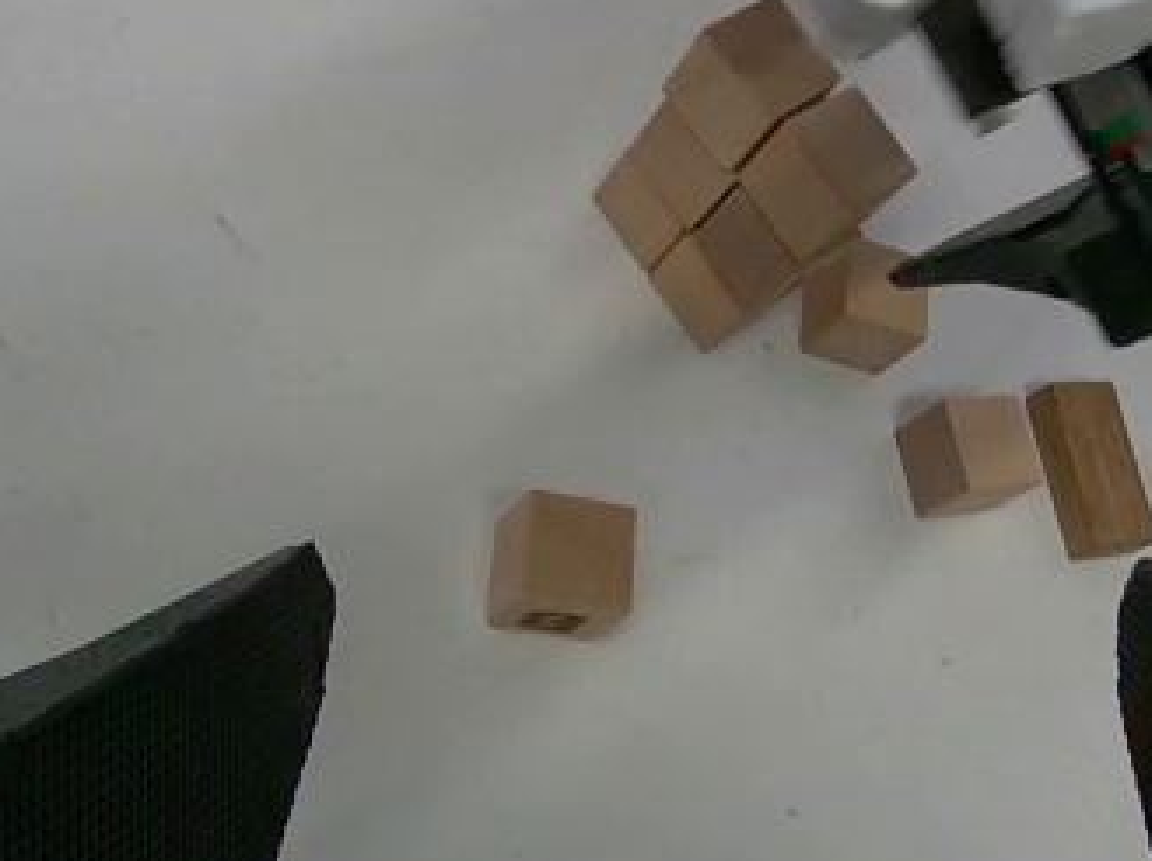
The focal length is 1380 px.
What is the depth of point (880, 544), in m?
0.431
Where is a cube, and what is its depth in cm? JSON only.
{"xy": [558, 582], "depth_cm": 34.7}
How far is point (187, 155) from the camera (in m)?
0.370
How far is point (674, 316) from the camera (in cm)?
42.4
